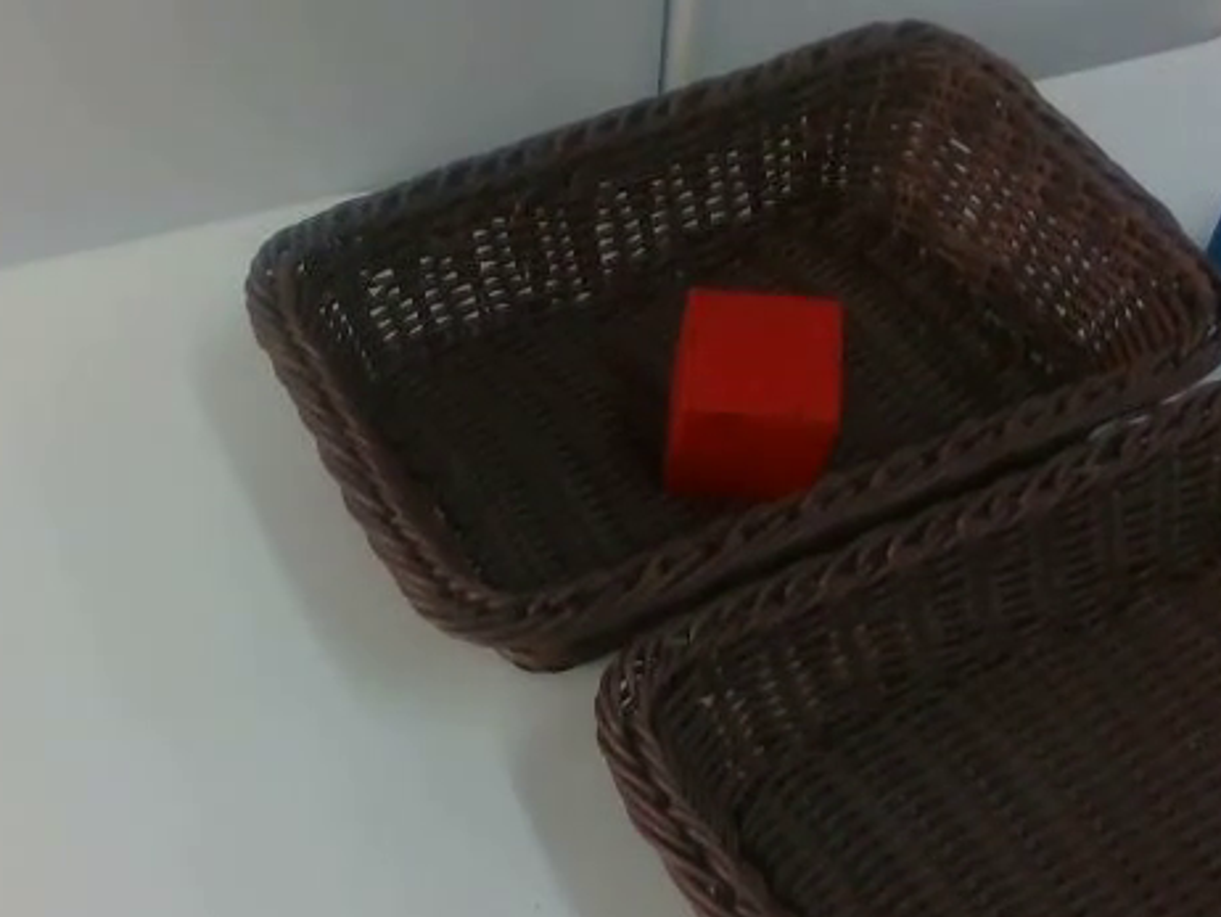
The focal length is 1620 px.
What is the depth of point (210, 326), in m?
0.631
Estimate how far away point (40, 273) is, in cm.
65.0
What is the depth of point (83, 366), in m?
0.621
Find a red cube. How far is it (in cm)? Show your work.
Position in the image: (751, 392)
Endpoints: (670, 389), (841, 402)
Apparent size = sqrt((841 - 670)^2 + (402 - 389)^2) = 171 px
Actual size: about 5.3 cm
Distance = focal length * actual size / apparent size = 1620 * 5.3 / 171 = 50.2 cm
